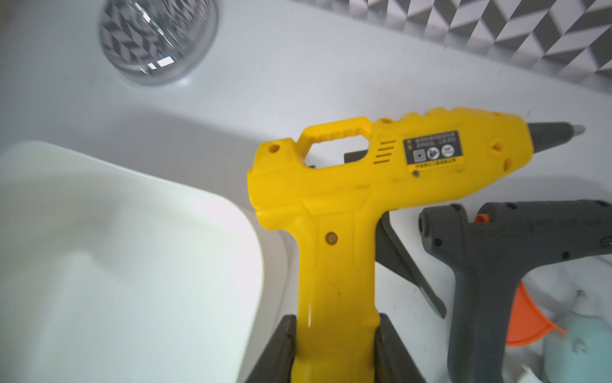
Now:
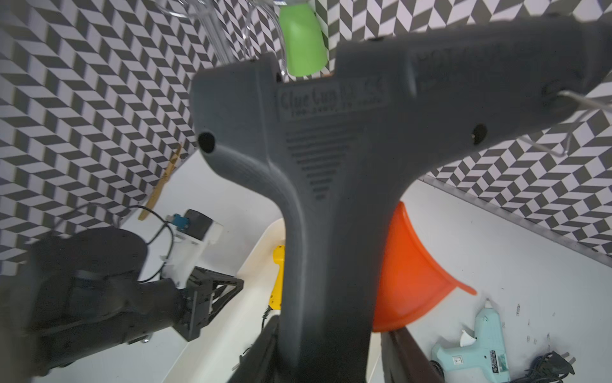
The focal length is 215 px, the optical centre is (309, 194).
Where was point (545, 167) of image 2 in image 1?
out of view
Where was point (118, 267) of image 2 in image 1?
moved
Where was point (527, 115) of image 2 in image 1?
moved
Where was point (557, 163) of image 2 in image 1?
out of view
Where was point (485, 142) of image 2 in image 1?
moved
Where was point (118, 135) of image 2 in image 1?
out of view
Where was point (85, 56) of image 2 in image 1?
out of view
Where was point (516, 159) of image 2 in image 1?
out of view
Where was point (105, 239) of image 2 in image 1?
moved
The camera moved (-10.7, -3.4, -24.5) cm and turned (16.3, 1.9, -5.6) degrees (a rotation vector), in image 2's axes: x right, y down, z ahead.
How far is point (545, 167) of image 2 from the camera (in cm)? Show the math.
Same point in image 1: out of view, so can't triangulate
Depth ≈ 35.7 cm
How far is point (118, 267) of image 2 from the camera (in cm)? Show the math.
Same point in image 1: it moved, so can't triangulate
Depth ≈ 20.7 cm
